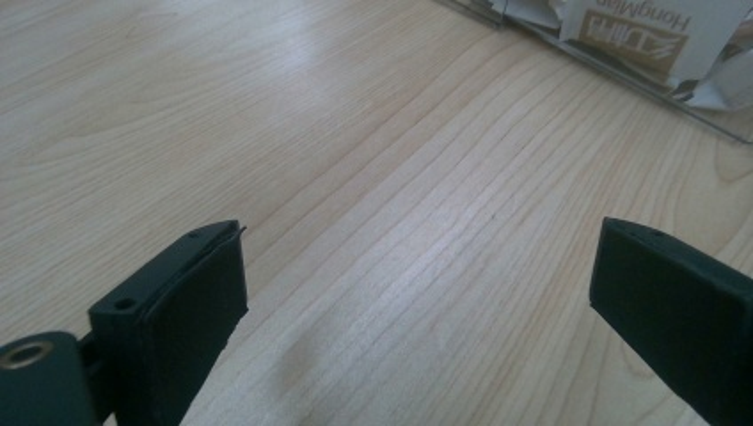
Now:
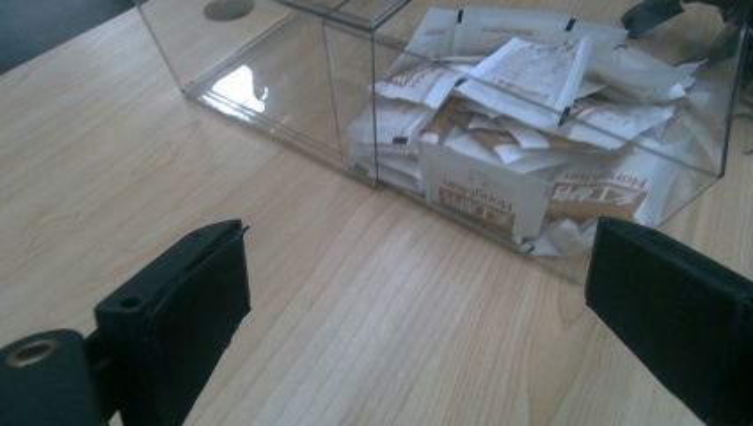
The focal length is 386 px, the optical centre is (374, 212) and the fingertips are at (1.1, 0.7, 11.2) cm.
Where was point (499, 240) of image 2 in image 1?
[645, 88]
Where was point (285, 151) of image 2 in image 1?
out of view
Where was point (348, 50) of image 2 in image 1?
out of view
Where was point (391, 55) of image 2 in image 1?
out of view
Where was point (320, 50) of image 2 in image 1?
out of view
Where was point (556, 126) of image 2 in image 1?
out of view
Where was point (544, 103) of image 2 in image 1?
out of view
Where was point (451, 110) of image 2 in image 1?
out of view
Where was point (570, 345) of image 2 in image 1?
[730, 202]
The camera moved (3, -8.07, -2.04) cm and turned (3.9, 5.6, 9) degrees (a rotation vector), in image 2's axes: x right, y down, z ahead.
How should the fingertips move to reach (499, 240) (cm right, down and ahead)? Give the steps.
In image 1: (645, 88)
Lens distortion: small
Corrected for the turn = (645, 88) rotated by (-3.9, -5.6, -9) degrees = (569, 88)
Shift in y = 88 - 240 = -152 px
Pixels from centre = 88 - 212 = -124 px
Depth = (focal length · move down - pixels from centre · move ahead) / shift = (386 · (-8.07) - (-124) · (-2.04)) / (-152) = (-3115.02 - 252.96) / (-152) = -3367.98 / (-152) = 22.2 cm
Right of the camera = (x - centre x) · depth / focal length = (499 - 374) · 22.2 / 386 = 7.2 cm
Down from the camera = (y - centre y) · depth / focal length = (240 - 212) · 22.2 / 386 = 1.6 cm
From the fingertips = (right, down, depth) - fingertips = (7.2, 1.6, 22.2) - (1.1, 0.7, 11.2) = (6.1, 0.9, 11.0) cm
Between the fingers? no
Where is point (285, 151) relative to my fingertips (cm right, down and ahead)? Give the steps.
In image 1: out of view, so can't triangulate
Estimated depth ≈ 26.7 cm
Right of the camera = (x - centre x) · depth / focal length = (285 - 374) · 26.7 / 386 = -6.2 cm
Down from the camera = (y - centre y) · depth / focal length = (151 - 212) · 26.7 / 386 = -4.2 cm
From the fingertips = (right, down, depth) - fingertips = (-6.2, -4.2, 26.7) - (1.1, 0.7, 11.2) = (-7.3, -4.9, 15.5) cm
Between the fingers? no
